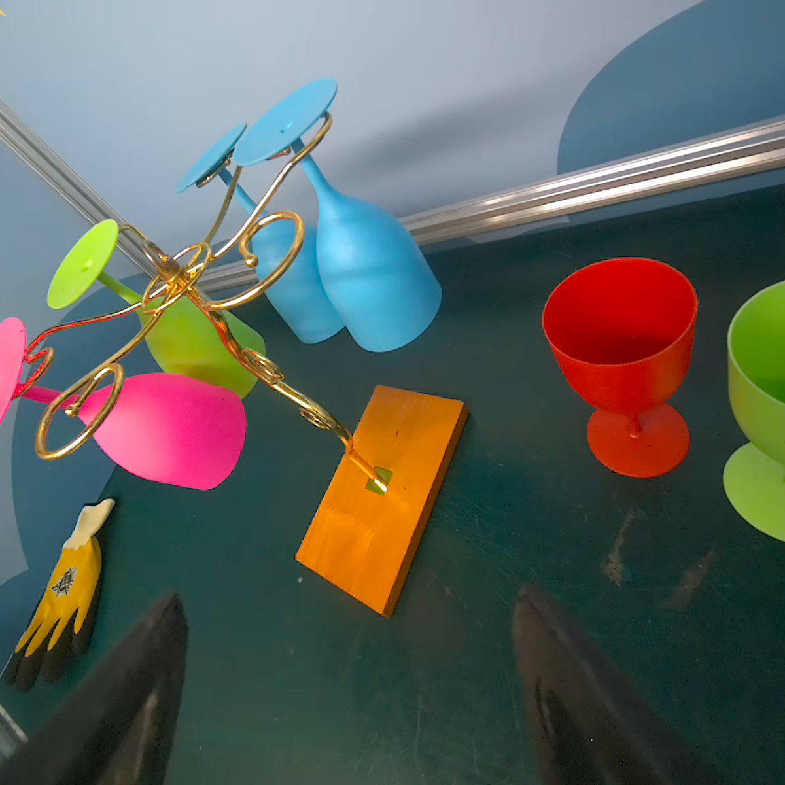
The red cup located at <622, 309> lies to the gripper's right.
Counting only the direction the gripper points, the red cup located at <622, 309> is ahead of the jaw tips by 24 cm.
